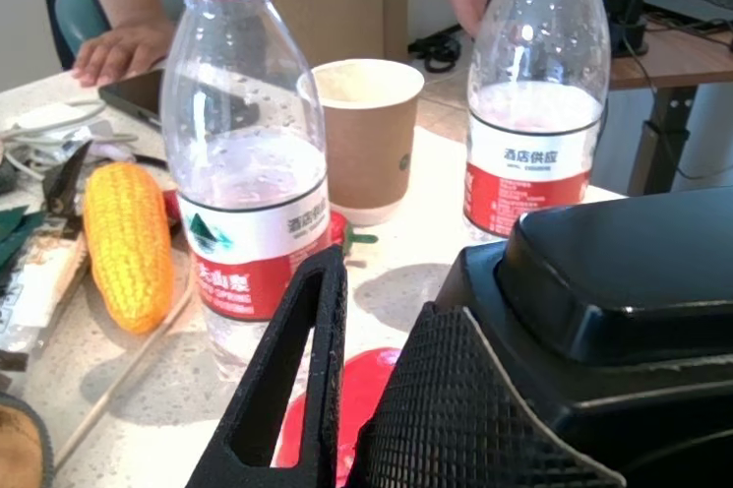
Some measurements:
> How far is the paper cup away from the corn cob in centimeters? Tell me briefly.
Best guess: 15.5 cm.
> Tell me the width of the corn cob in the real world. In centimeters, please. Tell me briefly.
Approximately 4.7 cm.
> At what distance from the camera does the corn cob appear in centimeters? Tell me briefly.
36.1 cm or so.
